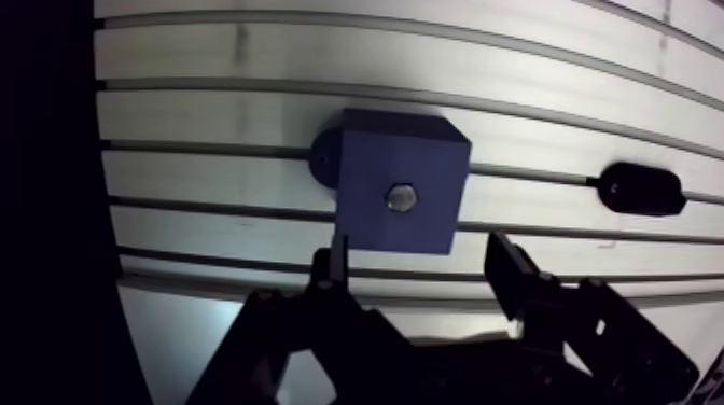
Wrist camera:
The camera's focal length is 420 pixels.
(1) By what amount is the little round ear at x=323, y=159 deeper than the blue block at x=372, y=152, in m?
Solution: 0.061
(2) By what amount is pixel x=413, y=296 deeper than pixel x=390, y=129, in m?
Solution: 0.120
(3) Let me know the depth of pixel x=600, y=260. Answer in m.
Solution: 0.346
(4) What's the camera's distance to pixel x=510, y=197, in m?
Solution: 0.319
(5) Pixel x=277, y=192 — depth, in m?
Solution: 0.316
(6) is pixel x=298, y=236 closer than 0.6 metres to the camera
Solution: yes
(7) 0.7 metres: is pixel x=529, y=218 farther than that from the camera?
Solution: no
